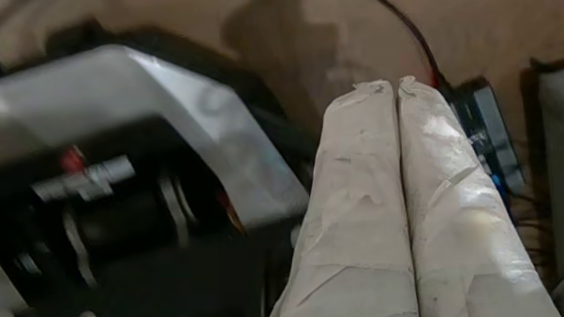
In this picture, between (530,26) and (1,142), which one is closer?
(1,142)

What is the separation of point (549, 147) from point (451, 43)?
227mm

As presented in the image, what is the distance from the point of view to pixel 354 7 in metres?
0.92

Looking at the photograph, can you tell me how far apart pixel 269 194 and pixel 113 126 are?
213mm

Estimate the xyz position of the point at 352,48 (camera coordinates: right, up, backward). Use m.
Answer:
(0.114, 0.177, -0.955)

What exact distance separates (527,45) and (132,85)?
63.1 centimetres

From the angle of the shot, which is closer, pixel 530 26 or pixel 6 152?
pixel 6 152

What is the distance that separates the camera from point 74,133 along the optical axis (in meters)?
0.75

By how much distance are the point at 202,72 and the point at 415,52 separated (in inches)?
15.19

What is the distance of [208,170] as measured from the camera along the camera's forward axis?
82.2cm

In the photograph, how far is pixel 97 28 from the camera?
0.93m

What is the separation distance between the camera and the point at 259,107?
30.64 inches

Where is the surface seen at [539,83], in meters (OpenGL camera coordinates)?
(0.396, 0.116, -0.889)

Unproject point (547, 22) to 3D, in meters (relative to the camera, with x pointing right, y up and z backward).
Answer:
(0.432, 0.222, -0.935)

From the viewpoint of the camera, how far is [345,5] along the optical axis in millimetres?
923

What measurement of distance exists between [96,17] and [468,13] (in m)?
0.58

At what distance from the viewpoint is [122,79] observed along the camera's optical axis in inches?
28.40

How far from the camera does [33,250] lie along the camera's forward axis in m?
0.87

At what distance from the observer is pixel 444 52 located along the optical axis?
95.8cm

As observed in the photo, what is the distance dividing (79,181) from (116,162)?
0.06m
